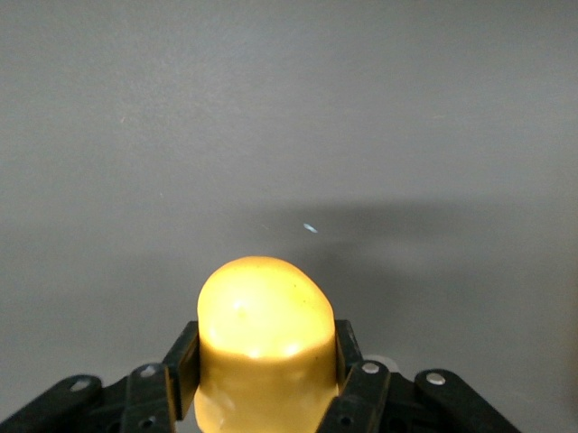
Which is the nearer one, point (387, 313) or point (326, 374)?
point (326, 374)

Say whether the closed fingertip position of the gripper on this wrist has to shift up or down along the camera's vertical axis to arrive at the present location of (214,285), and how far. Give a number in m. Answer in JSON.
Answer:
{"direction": "up", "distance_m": 0.035}

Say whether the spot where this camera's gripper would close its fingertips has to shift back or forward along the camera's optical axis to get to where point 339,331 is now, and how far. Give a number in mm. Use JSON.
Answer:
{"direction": "back", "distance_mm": 20}

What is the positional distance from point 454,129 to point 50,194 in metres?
0.310

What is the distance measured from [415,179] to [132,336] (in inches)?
10.24

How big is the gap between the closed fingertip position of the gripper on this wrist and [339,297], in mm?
127

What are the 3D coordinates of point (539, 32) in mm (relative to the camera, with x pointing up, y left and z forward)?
(135, -177, 248)

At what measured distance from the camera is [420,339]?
289mm

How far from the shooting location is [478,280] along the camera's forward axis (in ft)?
0.922

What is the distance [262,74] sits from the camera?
0.825ft

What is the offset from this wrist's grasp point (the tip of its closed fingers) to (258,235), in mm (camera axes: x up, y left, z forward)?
(50, 15, 108)

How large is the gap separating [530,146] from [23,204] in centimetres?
38.9

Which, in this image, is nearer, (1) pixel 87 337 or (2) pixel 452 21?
(2) pixel 452 21

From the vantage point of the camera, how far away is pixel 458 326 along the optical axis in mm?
288

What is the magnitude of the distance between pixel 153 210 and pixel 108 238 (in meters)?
0.042

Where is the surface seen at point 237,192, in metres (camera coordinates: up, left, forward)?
(0.021, 0.041, 0.266)

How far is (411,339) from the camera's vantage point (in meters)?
0.289

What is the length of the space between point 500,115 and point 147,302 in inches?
12.15

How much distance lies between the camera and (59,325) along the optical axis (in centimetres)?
28.4

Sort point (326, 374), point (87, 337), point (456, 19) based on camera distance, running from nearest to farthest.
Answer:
point (326, 374), point (456, 19), point (87, 337)

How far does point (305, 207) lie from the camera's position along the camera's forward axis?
10.58 inches

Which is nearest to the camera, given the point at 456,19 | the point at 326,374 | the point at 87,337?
the point at 326,374

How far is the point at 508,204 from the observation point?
0.886ft

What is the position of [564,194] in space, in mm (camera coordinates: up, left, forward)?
(20, -212, 269)

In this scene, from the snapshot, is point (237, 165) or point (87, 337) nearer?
point (237, 165)

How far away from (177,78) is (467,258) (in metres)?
0.261

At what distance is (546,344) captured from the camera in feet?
0.957
